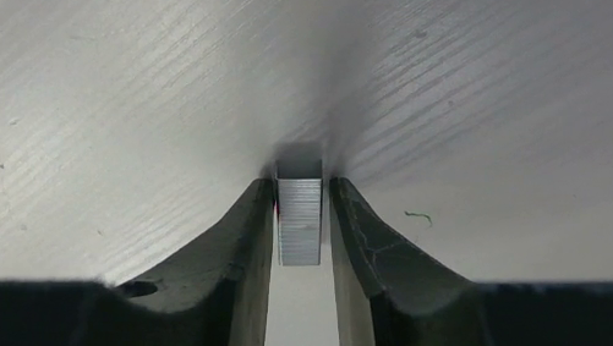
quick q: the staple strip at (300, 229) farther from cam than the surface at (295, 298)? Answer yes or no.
No
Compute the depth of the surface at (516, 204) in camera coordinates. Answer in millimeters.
The surface at (516, 204) sits about 160mm away.
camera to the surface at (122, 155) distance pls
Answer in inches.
I'd say 5.6in.
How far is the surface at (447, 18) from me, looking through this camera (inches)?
Approximately 4.6in.
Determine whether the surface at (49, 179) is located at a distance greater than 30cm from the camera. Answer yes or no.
No
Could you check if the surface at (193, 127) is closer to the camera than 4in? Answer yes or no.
No
